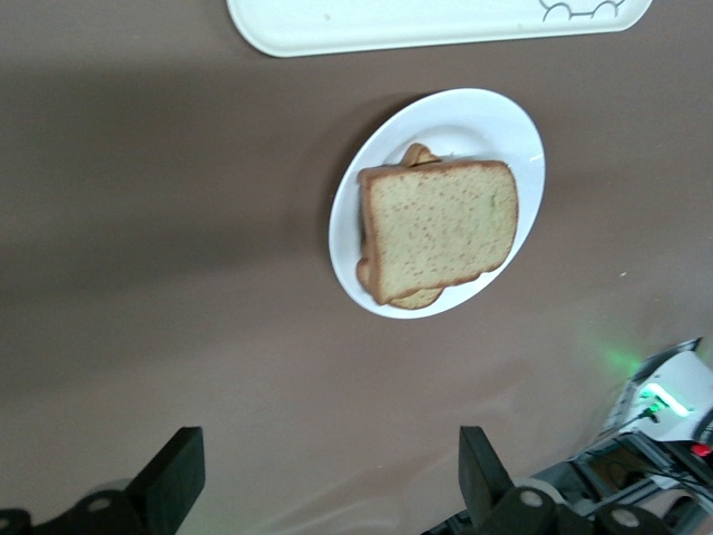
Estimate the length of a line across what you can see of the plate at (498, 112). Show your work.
Actual size ≈ 22.1 cm
Edge pixels: (356, 303), (516, 104)
Size in the image = √((516 - 356)² + (303 - 104)²) = 255 px
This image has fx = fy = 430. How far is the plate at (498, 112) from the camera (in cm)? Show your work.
Depth = focal length × actual size / size in the image = 430 × 22.1 / 255 = 37.3 cm
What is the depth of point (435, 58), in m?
0.346
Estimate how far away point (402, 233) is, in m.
0.354
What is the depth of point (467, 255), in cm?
38.3
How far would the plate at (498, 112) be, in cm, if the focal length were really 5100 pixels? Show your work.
Depth = focal length × actual size / size in the image = 5100 × 22.1 / 255 = 442.0 cm
